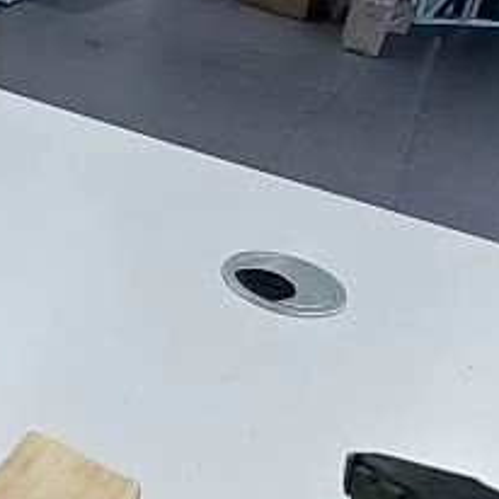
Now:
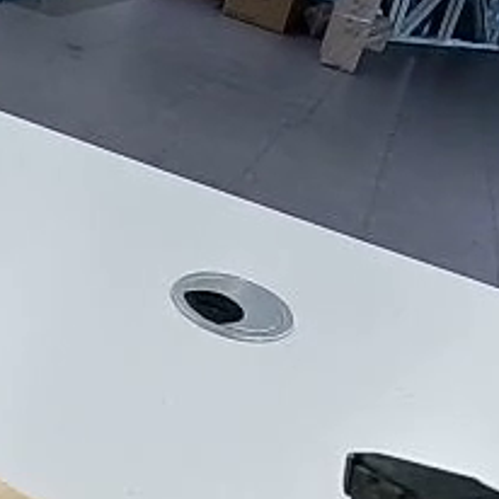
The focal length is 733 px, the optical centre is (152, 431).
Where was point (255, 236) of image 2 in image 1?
[300, 214]
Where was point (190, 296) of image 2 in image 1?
[240, 274]
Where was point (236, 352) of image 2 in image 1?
[290, 327]
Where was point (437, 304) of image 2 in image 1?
[489, 275]
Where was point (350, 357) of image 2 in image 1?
[405, 330]
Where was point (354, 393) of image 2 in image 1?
[412, 366]
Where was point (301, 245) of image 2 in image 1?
[347, 222]
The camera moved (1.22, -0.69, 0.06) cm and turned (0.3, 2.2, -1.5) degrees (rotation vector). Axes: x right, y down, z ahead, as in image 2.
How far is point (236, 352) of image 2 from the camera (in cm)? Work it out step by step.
Same point in image 1: (290, 327)
Lens distortion: small
Corrected for the turn = (290, 327) rotated by (-0.3, -2.2, 1.5) degrees = (264, 335)
Disparity in x = 264 - 236 = 28 px
Pixels from centre = 264 - 152 = 112 px
Depth = (focal length * move right - pixels from centre * move ahead) / disparity = (733 * 1.22 - 112 * 0.06) / 28 = (894.26 - 6.72) / 28 = 887.54 / 28 = 31.7 cm
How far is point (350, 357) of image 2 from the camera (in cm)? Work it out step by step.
Same point in image 1: (405, 330)
Lens distortion: small
Corrected for the turn = (405, 330) rotated by (-0.3, -2.2, 1.5) degrees = (376, 341)
Disparity in x = 376 - 350 = 26 px
Pixels from centre = 376 - 152 = 224 px
Depth = (focal length * move right - pixels from centre * move ahead) / disparity = (733 * 1.22 - 224 * 0.06) / 26 = (894.26 - 13.44) / 26 = 880.82 / 26 = 33.9 cm
